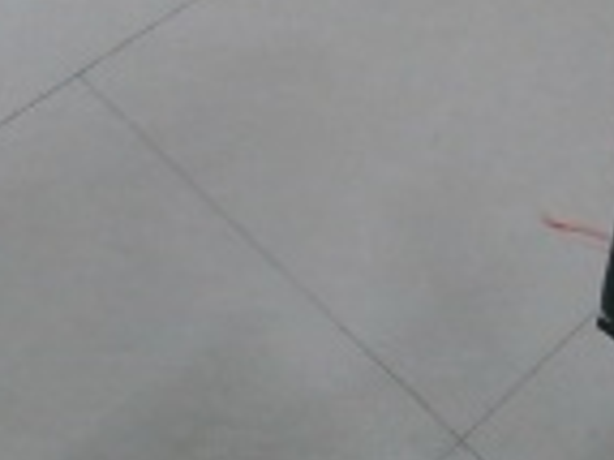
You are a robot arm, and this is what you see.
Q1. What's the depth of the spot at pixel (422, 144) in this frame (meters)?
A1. 0.162 meters.

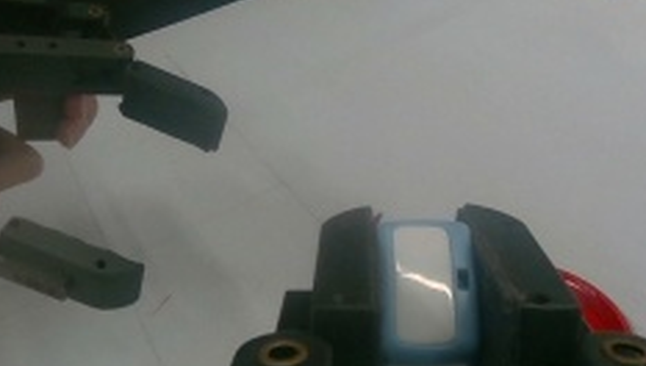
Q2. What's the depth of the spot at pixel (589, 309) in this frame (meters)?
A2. 0.206 meters.

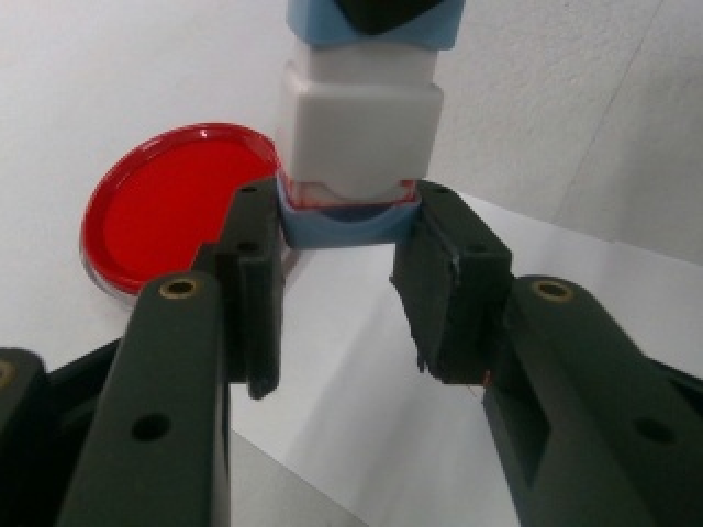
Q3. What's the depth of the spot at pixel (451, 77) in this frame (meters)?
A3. 0.202 meters.

